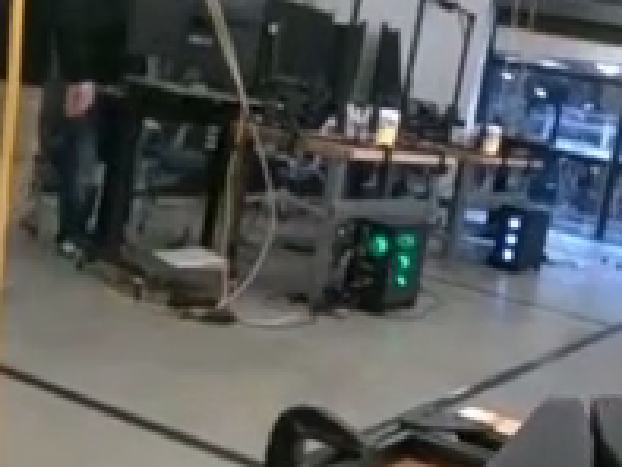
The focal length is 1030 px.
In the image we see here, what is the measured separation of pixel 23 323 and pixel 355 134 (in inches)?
72.44

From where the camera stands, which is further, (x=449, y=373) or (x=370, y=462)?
(x=449, y=373)

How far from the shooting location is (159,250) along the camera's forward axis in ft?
15.473

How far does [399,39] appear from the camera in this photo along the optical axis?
209.95 inches

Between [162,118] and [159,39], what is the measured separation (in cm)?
34.7

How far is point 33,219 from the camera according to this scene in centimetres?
533.9

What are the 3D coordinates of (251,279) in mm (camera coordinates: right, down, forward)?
(-257, 216, 4912)

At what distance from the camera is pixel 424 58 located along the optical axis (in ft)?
18.674

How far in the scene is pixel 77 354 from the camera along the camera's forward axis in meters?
3.706

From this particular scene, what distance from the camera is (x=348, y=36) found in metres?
5.057

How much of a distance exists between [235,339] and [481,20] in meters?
2.609

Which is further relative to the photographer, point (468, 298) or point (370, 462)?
point (468, 298)

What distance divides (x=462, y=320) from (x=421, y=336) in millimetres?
474

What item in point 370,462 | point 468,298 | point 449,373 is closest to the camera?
point 370,462

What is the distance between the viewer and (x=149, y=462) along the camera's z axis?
286.2 centimetres

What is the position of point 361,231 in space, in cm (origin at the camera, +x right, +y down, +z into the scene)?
(26.3, -0.6, 501.3)

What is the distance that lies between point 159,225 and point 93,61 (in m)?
0.928

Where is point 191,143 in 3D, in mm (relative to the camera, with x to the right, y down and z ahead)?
(-540, -423, 5023)

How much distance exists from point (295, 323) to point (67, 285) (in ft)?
3.257

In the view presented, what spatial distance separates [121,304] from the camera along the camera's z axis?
4468 millimetres

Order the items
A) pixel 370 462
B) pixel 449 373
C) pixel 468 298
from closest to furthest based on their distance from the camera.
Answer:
pixel 370 462 → pixel 449 373 → pixel 468 298

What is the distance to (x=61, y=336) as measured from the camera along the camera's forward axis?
3894mm
